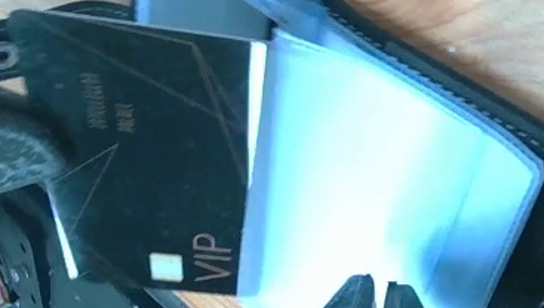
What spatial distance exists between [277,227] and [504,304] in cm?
6.5

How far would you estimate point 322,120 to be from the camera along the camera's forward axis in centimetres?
14.9

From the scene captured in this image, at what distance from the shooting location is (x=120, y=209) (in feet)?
0.570

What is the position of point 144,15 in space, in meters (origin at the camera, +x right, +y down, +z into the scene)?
(-0.034, -0.038, 0.194)

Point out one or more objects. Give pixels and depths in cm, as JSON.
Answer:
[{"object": "black VIP card", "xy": [146, 168], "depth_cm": 16.7}]

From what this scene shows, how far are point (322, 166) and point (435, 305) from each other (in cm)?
4.3

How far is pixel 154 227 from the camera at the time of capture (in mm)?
175

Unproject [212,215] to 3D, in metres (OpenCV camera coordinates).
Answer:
(-0.015, 0.016, 0.171)

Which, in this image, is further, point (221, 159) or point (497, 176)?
point (221, 159)

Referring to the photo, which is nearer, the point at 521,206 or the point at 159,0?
the point at 521,206

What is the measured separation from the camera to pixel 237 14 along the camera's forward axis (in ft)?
0.533

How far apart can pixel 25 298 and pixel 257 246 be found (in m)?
0.288

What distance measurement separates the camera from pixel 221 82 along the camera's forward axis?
153mm

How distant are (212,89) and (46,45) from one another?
0.036 m

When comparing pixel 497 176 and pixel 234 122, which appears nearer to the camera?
pixel 497 176

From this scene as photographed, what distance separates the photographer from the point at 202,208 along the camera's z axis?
0.170m

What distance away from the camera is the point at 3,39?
0.207m

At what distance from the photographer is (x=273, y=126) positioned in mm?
156
